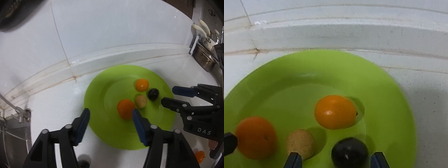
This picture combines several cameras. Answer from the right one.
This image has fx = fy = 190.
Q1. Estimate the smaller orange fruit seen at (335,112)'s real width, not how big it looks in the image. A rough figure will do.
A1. 0.04 meters

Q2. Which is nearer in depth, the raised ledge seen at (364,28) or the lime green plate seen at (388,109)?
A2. The lime green plate

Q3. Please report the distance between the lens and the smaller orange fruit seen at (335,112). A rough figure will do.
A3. 0.17 meters

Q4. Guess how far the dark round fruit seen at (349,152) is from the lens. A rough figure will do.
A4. 0.15 meters

